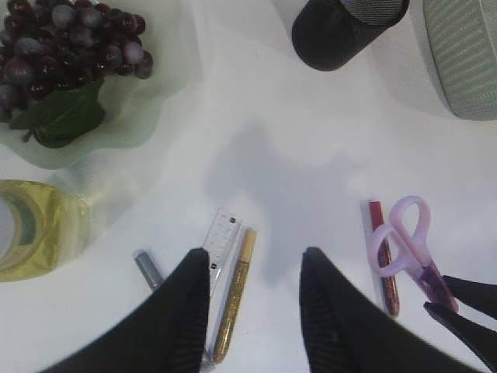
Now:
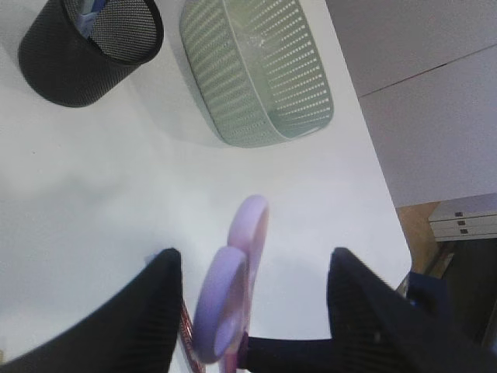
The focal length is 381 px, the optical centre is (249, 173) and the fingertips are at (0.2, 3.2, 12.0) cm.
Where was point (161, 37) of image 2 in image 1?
[407, 3]
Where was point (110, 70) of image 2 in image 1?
[361, 35]
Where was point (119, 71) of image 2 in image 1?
[368, 36]
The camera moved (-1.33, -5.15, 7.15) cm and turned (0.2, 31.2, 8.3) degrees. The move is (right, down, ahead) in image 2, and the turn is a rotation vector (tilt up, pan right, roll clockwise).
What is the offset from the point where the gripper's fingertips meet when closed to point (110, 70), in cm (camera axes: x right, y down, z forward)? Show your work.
Match in image 1: (361, 35)
Lens distortion: small
Corrected for the turn = (361, 35) rotated by (-0.2, -31.2, -8.3) degrees = (127, 36)
Parallax in y = 36 - 70 = -34 px
Pixels from centre = 36 - 173 = -137 px
Depth = (focal length * move down - pixels from centre * move ahead) / parallax = (381 * (-5.15) - (-137) * 7.15) / (-34) = (-1962.15 - (-979.55)) / (-34) = -982.6 / (-34) = 28.9 cm
Right of the camera = (x - centre x) * depth / focal length = (110 - 249) * 28.9 / 381 = -10.5 cm
Down from the camera = (y - centre y) * depth / focal length = (70 - 173) * 28.9 / 381 = -7.8 cm
Offset = (right, down, depth) - fingertips = (-10.5, -7.8, 28.9) - (0.2, 3.2, 12.0) = (-10.7, -11.0, 16.9) cm
Between the fingers? no
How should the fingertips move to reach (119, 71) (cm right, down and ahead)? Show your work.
Match in image 1: (368, 36)
Lens distortion: small
Corrected for the turn = (368, 36) rotated by (-0.2, -31.2, -8.3) degrees = (135, 38)
Parallax in y = 38 - 71 = -33 px
Pixels from centre = 38 - 173 = -135 px
Depth = (focal length * move down - pixels from centre * move ahead) / parallax = (381 * (-5.15) - (-135) * 7.15) / (-33) = (-1962.15 - (-965.25)) / (-33) = -996.9 / (-33) = 30.2 cm
Right of the camera = (x - centre x) * depth / focal length = (119 - 249) * 30.2 / 381 = -10.3 cm
Down from the camera = (y - centre y) * depth / focal length = (71 - 173) * 30.2 / 381 = -8.1 cm
Offset = (right, down, depth) - fingertips = (-10.3, -8.1, 30.2) - (0.2, 3.2, 12.0) = (-10.5, -11.3, 18.2) cm
Between the fingers? no
